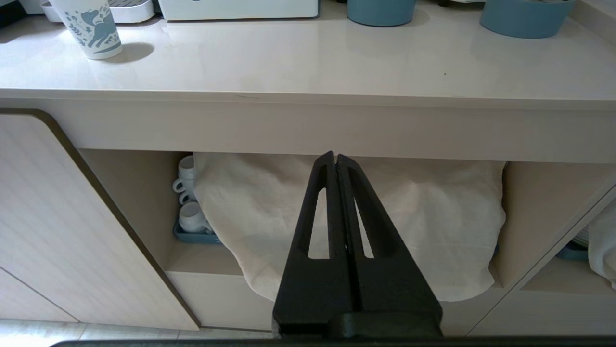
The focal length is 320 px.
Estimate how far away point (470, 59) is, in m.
0.440
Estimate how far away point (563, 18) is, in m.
0.478
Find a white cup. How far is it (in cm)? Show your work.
Location: (193, 222)
Endpoints: (184, 205), (199, 232)
Apparent size = sqrt((199 - 184)^2 + (232 - 205)^2) = 31 px
Physical size ≈ 7.7 cm
Distance from the camera = focal length * physical size / apparent size = 320 * 7.7 / 31 = 79.5 cm
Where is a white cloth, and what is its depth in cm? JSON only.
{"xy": [439, 194], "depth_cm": 65.6}
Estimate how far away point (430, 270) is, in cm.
70.8
